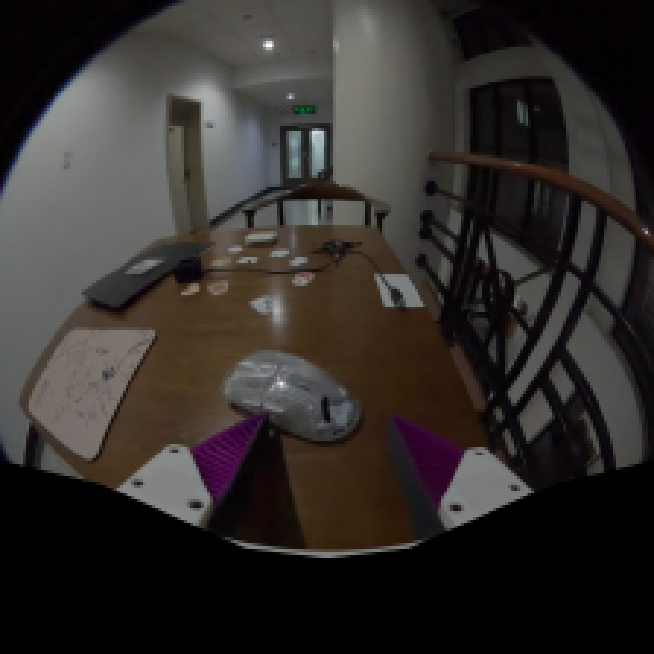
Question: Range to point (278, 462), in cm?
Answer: Its depth is about 17.5 cm.

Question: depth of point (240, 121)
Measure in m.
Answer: It's about 3.551 m away.

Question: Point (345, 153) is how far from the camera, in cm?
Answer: Roughly 136.5 cm from the viewpoint.

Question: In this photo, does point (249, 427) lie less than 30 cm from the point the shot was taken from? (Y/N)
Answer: Y

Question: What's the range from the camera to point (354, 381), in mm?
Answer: Approximately 244 mm.

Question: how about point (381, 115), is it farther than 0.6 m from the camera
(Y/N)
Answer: Y

